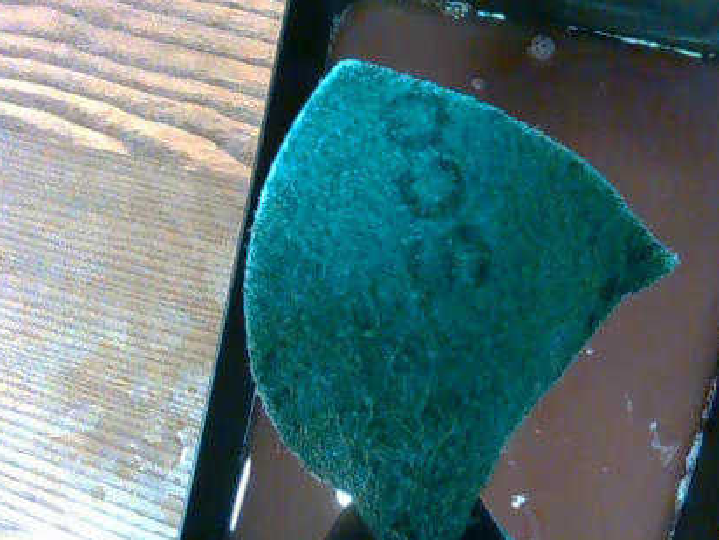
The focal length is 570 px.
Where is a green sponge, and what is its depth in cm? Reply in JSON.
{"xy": [451, 252], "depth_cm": 7.4}
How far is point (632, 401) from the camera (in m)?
0.217
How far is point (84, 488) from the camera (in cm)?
25.9
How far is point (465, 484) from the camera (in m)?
0.072
